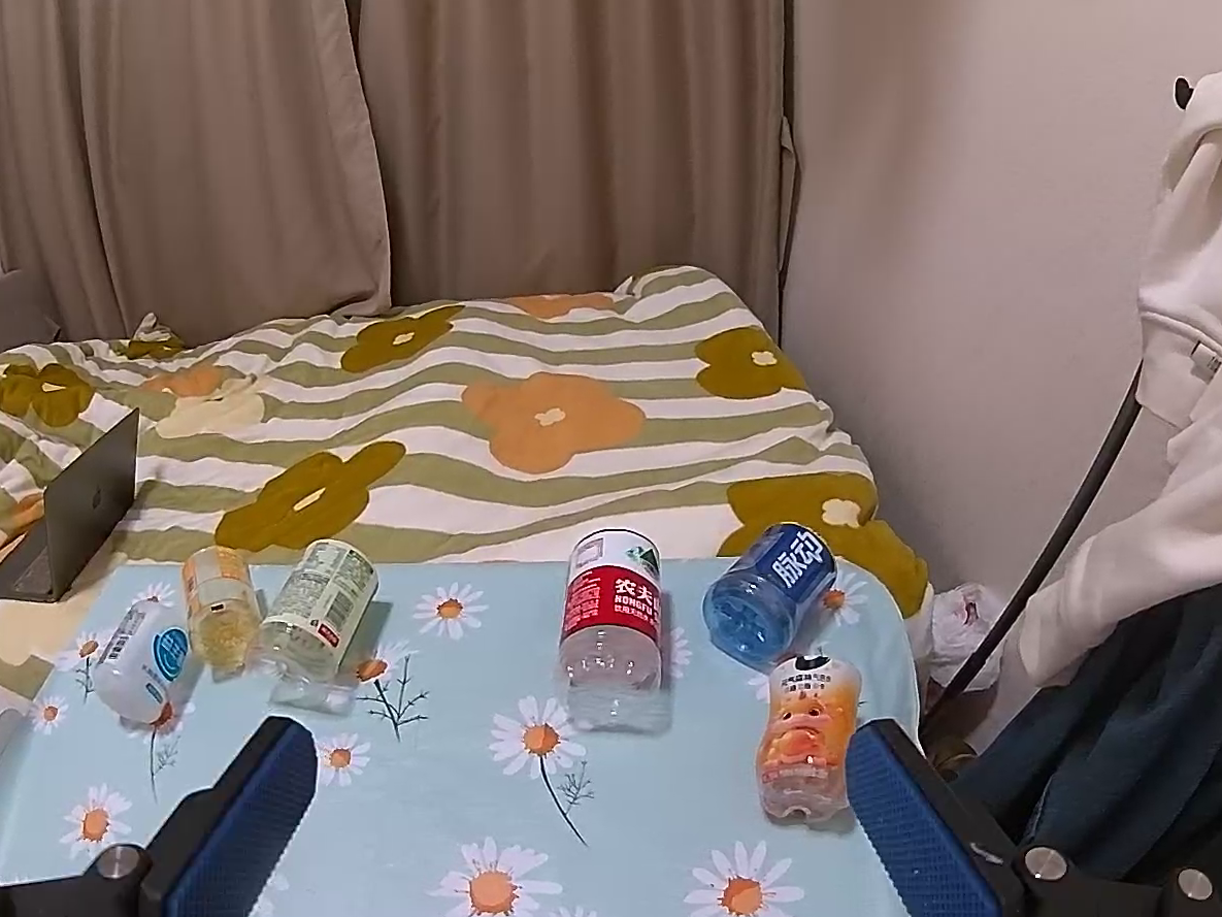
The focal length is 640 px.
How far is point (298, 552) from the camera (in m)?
0.772
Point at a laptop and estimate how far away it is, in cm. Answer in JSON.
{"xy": [89, 497], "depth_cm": 78.6}
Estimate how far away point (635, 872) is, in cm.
31.1
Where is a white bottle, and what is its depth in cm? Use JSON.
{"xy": [146, 655], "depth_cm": 36.8}
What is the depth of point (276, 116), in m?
1.113
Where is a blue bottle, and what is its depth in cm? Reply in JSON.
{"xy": [759, 604], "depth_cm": 38.5}
